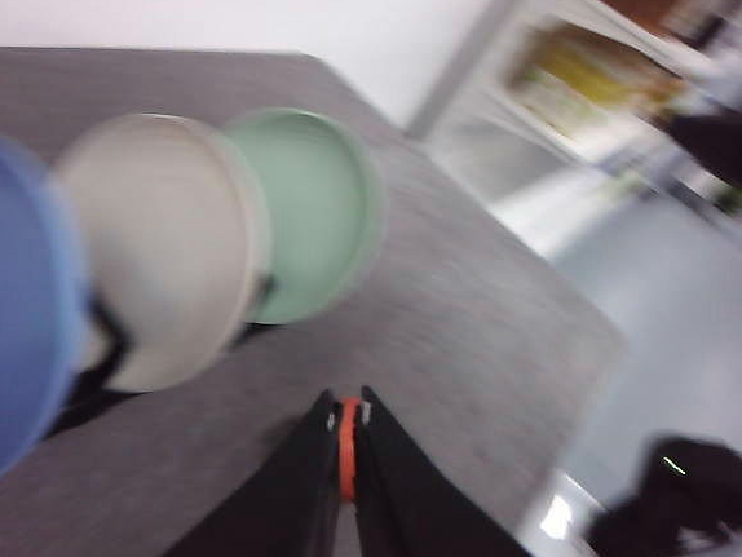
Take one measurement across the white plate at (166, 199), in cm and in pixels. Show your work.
Physical size ≈ 19.6 cm
Edges: (143, 115), (203, 367)
Apparent size = √((203 − 143)² + (367 − 115)²) = 259 px
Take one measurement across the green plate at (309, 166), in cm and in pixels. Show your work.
Physical size ≈ 19.0 cm
Edges: (296, 110), (323, 307)
Apparent size = √((323 − 296)² + (307 − 110)²) = 199 px
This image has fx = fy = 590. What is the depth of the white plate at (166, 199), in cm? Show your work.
Distance = focal length × physical size ÷ apparent size = 590 × 19.6 ÷ 259 = 44.6 cm
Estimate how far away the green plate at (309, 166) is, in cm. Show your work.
Distance = focal length × physical size ÷ apparent size = 590 × 19.0 ÷ 199 = 56.3 cm
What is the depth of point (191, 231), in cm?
45.6
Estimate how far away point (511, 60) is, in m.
1.675
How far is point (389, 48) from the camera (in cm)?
137.6
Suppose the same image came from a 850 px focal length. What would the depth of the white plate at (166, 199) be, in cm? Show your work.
Distance = focal length × physical size ÷ apparent size = 850 × 19.6 ÷ 259 = 64.3 cm
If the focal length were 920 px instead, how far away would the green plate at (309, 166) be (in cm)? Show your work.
Distance = focal length × physical size ÷ apparent size = 920 × 19.0 ÷ 199 = 87.8 cm
